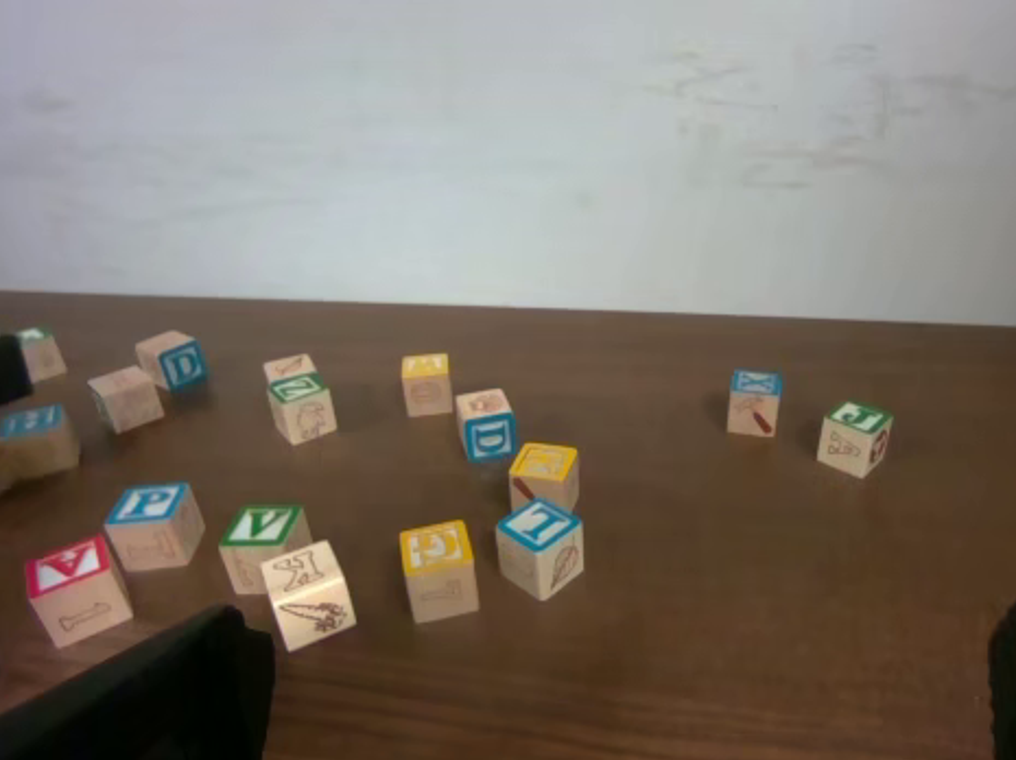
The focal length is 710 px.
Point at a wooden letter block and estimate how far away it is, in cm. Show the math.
Position in the image: (75, 588)
Endpoints: (61, 551), (93, 632)
Span in pixels = sqrt((93 - 61)**2 + (632 - 551)**2) = 87 px
True span ~ 4.0 cm
Distance from the camera = focal length * true span / span in pixels = 710 * 4.0 / 87 = 32.6 cm
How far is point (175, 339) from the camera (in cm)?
52.5
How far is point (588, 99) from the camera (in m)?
0.562
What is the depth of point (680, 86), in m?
0.550
